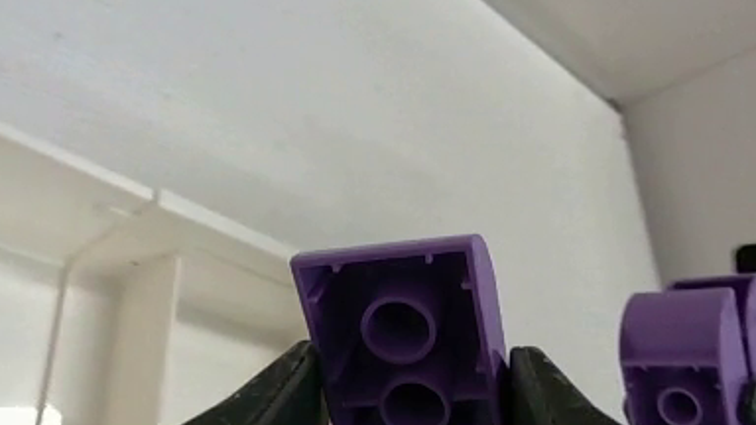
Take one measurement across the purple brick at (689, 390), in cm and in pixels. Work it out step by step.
Real size ≈ 3.4 cm
Edge pixels: (627, 399), (742, 384)
Size in the image = √((742 − 627)² + (399 − 384)²) = 116 px
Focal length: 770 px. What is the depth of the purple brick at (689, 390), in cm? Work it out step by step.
Depth = focal length × real size ÷ size in the image = 770 × 3.4 ÷ 116 = 22.6 cm
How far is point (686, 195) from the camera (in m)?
0.866
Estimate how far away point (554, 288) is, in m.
0.612
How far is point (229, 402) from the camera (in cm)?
11.0
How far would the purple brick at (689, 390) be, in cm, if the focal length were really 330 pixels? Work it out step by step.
Depth = focal length × real size ÷ size in the image = 330 × 3.4 ÷ 116 = 9.7 cm
